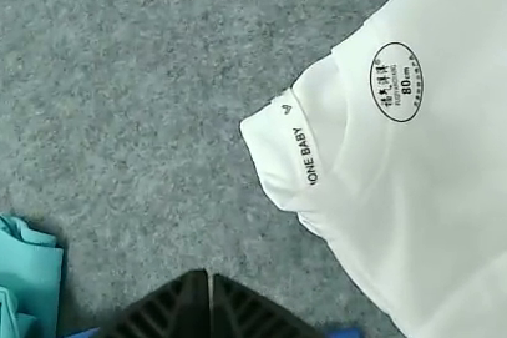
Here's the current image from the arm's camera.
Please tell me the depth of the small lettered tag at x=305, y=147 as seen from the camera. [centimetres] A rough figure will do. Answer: 23
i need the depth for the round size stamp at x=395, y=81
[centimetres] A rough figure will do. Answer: 23
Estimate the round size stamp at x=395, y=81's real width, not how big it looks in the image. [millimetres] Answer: 20
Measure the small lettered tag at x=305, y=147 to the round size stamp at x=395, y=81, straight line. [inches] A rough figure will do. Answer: 2
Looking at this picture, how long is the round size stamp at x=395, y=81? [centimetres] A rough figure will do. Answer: 3
